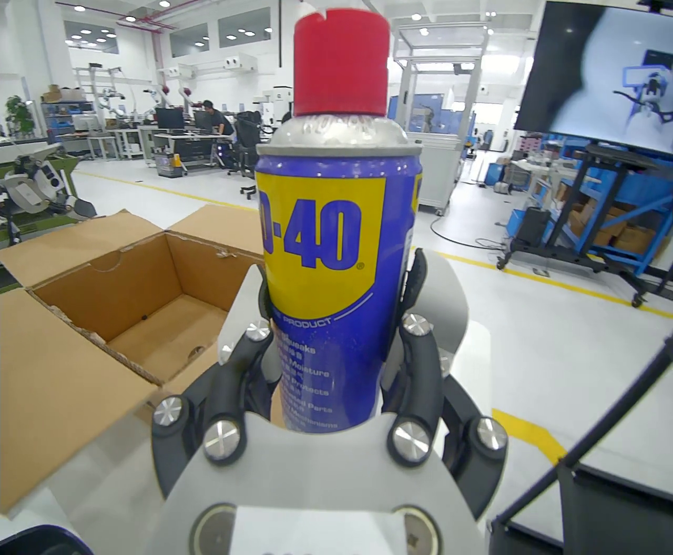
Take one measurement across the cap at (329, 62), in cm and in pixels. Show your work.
Actual size ≈ 2.9 cm
Opposite edges: (294, 62), (386, 62)
Size in the image = 386 − 294 = 92 px
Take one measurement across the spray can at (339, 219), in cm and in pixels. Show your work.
Actual size ≈ 5.4 cm
Opposite edges: (261, 222), (414, 218)
Size in the image = √((414 − 261)² + (222 − 218)²) = 153 px
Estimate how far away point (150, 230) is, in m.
0.478
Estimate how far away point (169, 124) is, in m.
4.153
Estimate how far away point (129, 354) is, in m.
0.417
